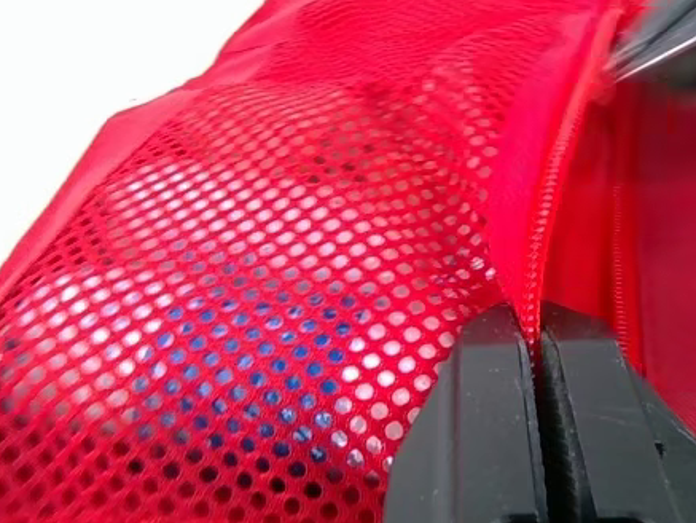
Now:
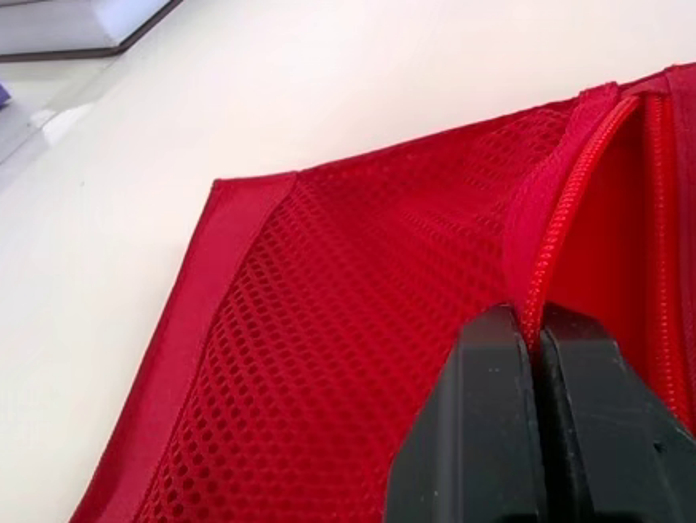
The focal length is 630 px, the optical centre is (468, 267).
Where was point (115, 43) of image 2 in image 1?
out of view
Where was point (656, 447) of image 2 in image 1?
on the gripper
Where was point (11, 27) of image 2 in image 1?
out of view
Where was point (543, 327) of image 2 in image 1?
on the gripper
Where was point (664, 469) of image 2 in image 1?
on the gripper
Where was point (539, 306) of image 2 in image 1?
on the gripper
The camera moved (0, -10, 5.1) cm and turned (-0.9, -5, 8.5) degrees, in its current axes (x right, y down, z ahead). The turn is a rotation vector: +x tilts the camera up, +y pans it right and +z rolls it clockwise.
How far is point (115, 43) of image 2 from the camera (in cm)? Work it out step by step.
In image 1: out of view, so can't triangulate
Estimated depth ≈ 35.9 cm
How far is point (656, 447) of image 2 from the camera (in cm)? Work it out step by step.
In image 1: it moves with the camera, so can't triangulate
Estimated depth ≈ 6.3 cm
